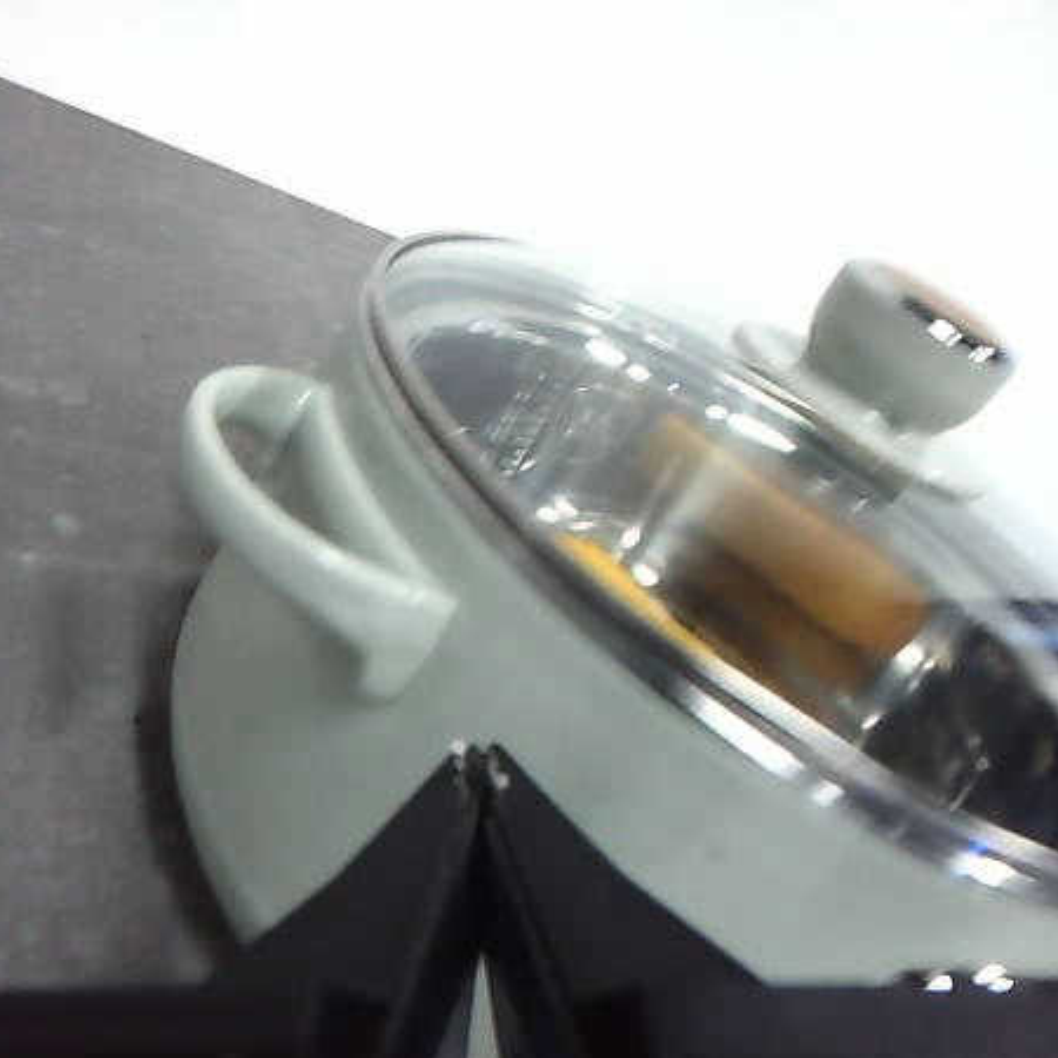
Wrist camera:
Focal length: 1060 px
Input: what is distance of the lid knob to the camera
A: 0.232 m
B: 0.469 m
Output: A: 0.232 m
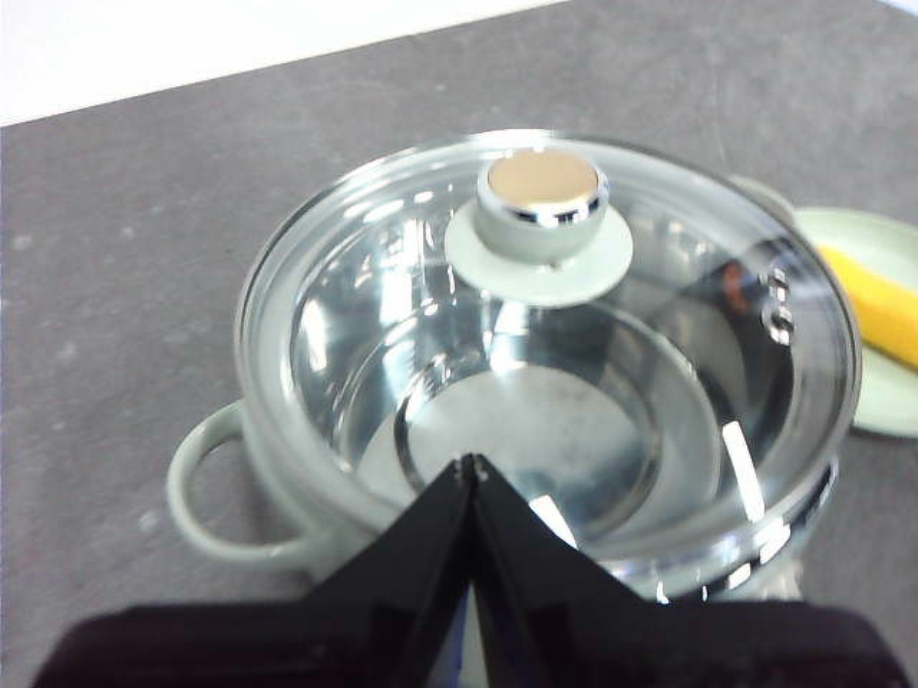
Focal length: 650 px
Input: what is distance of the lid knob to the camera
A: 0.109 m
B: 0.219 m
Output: B: 0.219 m
